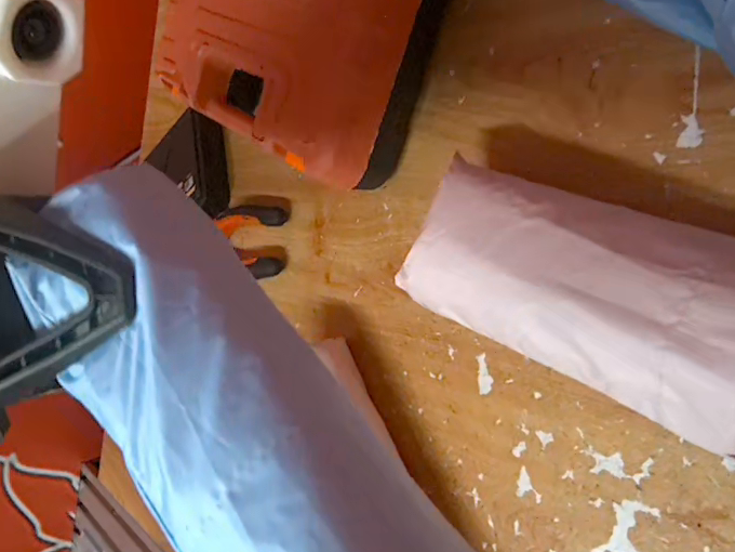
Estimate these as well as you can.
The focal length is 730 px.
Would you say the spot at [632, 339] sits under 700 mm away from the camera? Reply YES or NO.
YES
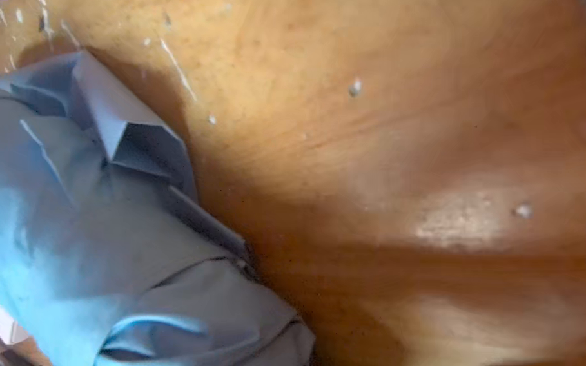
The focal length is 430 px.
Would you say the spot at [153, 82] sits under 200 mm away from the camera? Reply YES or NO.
YES
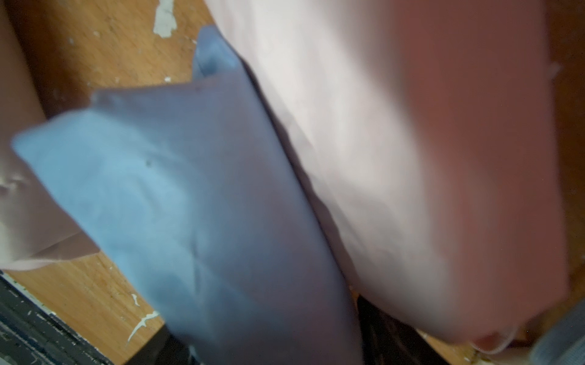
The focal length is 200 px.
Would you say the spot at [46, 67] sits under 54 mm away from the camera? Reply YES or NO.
NO
